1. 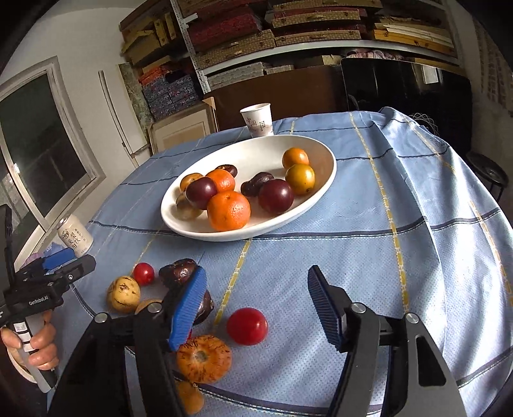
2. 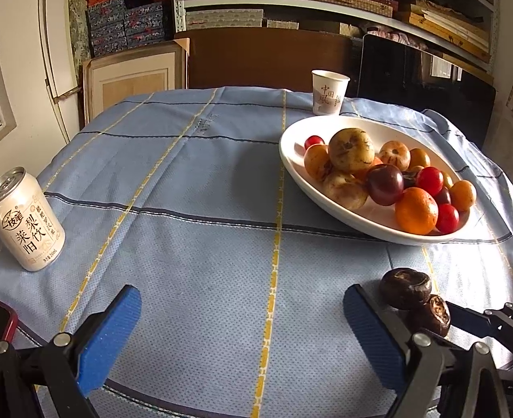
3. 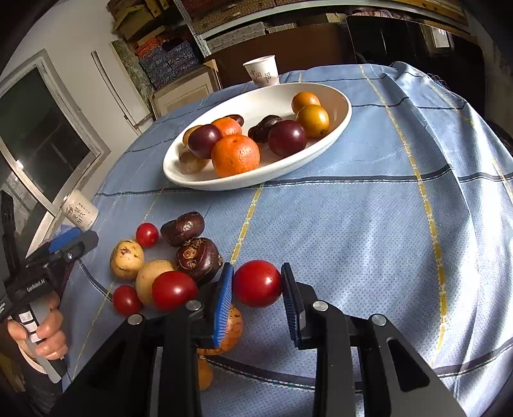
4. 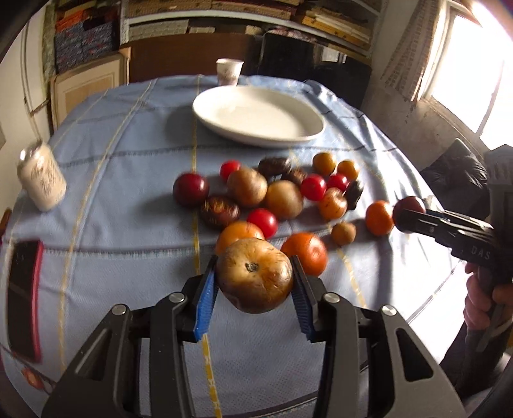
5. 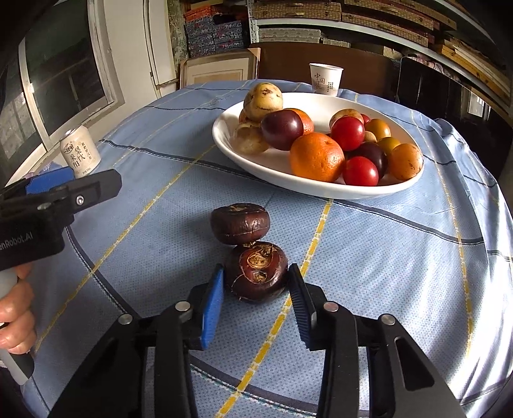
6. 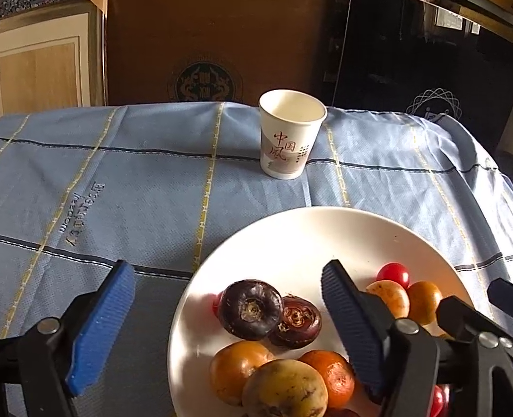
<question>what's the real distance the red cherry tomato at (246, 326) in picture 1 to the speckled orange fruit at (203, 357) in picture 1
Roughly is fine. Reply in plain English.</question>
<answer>Between the red cherry tomato at (246, 326) in picture 1 and the speckled orange fruit at (203, 357) in picture 1, the distance is 4 centimeters.</answer>
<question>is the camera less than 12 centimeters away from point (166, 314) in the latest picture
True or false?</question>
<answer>false</answer>
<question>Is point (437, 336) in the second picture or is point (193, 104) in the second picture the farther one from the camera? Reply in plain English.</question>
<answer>Looking at point (437, 336) in the second picture and point (193, 104) in the second picture, the one further back is point (193, 104) in the second picture.</answer>
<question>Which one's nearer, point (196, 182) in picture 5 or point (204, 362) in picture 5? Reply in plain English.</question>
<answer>For point (196, 182) in picture 5 versus point (204, 362) in picture 5, closer to the camera is point (204, 362) in picture 5.</answer>
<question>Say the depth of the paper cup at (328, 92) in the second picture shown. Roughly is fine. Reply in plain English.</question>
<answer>The range from the camera to the paper cup at (328, 92) in the second picture shown is 41 centimeters.</answer>
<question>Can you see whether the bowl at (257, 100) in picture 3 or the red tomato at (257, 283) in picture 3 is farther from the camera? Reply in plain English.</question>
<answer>Between the red tomato at (257, 283) in picture 3 and the bowl at (257, 100) in picture 3, the one that lies farther from the camera is the bowl.</answer>
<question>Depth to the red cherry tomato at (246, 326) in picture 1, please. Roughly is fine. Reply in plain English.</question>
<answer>The red cherry tomato at (246, 326) in picture 1 lies at roughly 12 centimeters from the camera.</answer>
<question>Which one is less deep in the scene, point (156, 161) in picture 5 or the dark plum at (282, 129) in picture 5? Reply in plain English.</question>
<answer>Between point (156, 161) in picture 5 and the dark plum at (282, 129) in picture 5, the lens is nearest to the dark plum at (282, 129) in picture 5.</answer>
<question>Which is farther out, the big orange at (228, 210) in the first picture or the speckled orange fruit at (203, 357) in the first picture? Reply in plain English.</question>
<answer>Between the big orange at (228, 210) in the first picture and the speckled orange fruit at (203, 357) in the first picture, the more distant from the lens is the big orange.</answer>
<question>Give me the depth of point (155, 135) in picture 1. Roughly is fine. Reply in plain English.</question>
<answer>From where the picture was taken, point (155, 135) in picture 1 is about 136 centimeters away.</answer>
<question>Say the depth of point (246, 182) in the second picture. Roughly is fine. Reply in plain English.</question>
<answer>Looking through the camera, point (246, 182) in the second picture is about 28 centimeters away.</answer>
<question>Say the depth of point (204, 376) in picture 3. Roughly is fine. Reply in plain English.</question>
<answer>Seen from the camera, point (204, 376) in picture 3 lies at a depth of 9 centimeters.</answer>
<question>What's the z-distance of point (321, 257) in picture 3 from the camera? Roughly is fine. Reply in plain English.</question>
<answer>Looking through the camera, point (321, 257) in picture 3 is about 13 centimeters away.</answer>
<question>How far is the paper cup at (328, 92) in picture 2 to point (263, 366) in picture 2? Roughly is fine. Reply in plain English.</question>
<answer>The direct distance between the paper cup at (328, 92) in picture 2 and point (263, 366) in picture 2 works out to 43 centimeters.</answer>
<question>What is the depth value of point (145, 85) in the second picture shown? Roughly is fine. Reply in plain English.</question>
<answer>Seen from the camera, point (145, 85) in the second picture shown lies at a depth of 109 centimeters.</answer>
